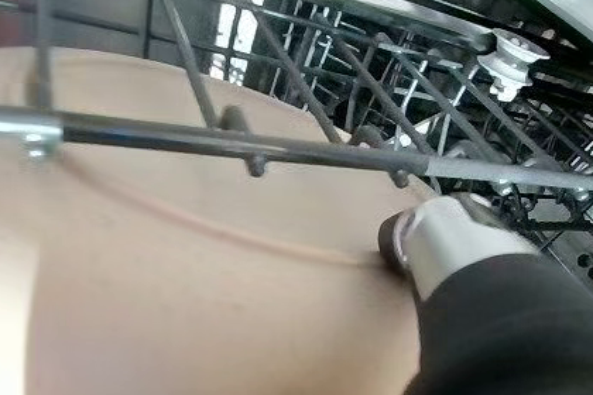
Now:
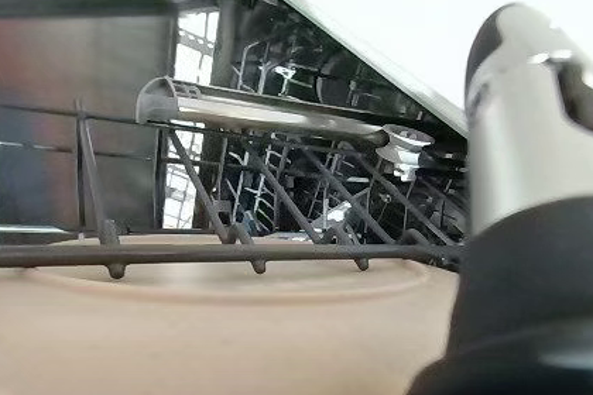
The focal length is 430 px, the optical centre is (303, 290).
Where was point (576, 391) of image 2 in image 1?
on the gripper
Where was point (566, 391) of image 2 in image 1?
on the gripper
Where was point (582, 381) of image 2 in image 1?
on the gripper
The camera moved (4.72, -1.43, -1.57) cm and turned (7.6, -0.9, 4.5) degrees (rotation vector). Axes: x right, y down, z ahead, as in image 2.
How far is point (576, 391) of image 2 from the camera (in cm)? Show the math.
Match in image 1: it moves with the camera, so can't triangulate
Estimated depth ~ 4.7 cm
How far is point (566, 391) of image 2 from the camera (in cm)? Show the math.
Match in image 1: it moves with the camera, so can't triangulate
Estimated depth ~ 4.7 cm
